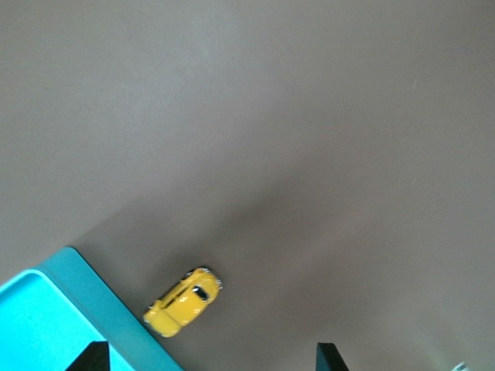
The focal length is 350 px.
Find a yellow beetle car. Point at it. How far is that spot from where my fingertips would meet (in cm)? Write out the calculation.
Where the fingertips would meet: pixel (214, 349), depth ~ 16.4 cm
Yellow beetle car: pixel (186, 301), depth ~ 43.2 cm
Ahead = object depth - fingertip depth = 43.2 - 16.4 = 26.8 cm
Right of the fingertips ~ -5.2 cm
Down from the fingertips ~ 4.1 cm
Distance = sqrt(ahead**2 + right**2 + down**2) = sqrt(26.8**2 + (-5.2)**2 + 4.1**2) = 27.6 cm
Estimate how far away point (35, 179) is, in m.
0.404
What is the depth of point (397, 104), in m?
0.432
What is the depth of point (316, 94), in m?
0.417
